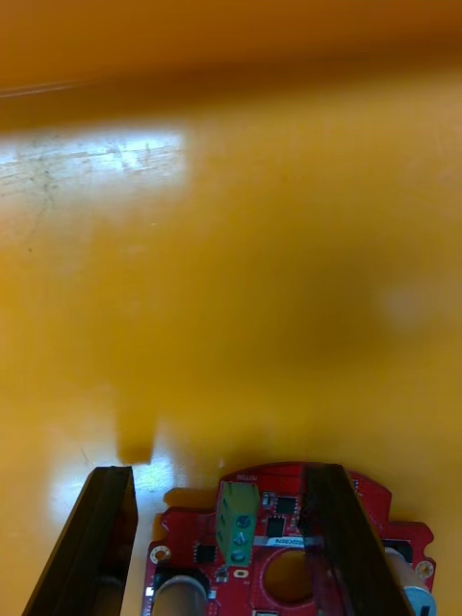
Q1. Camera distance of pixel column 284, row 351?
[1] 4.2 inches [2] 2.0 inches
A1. 1

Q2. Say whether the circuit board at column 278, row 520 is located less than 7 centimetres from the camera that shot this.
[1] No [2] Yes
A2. 1

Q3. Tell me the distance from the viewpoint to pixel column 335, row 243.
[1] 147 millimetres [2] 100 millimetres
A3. 2

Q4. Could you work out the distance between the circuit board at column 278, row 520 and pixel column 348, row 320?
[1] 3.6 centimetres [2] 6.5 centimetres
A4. 2

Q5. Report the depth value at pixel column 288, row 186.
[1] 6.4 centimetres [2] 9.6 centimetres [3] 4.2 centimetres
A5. 2

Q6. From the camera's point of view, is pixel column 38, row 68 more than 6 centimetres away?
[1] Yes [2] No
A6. 1

